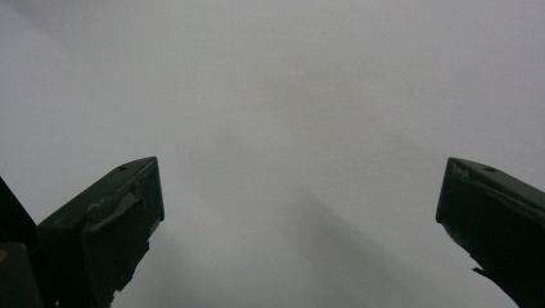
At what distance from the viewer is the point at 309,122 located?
0.17 meters

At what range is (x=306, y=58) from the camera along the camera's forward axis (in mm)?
192

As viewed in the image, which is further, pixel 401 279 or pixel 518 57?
pixel 518 57

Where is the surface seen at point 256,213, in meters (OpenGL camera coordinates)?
(-0.008, -0.033, -0.156)

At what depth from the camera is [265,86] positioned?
0.18 m

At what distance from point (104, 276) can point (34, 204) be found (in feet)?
0.49

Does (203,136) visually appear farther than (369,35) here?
No

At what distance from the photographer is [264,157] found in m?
0.17

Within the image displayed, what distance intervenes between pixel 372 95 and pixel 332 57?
0.04 metres

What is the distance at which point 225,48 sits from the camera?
200 millimetres

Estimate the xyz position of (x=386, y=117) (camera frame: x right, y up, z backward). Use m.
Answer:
(0.071, 0.023, -0.171)

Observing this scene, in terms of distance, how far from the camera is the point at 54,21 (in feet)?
0.73

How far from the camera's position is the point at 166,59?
0.20 meters

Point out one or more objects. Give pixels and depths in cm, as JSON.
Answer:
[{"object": "plain white tabletop", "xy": [289, 96], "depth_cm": 18.1}]

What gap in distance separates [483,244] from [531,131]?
0.14 metres

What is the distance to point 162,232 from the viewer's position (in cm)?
15.5

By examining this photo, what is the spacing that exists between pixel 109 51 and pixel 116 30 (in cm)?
2.2

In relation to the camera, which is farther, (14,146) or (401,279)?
(14,146)
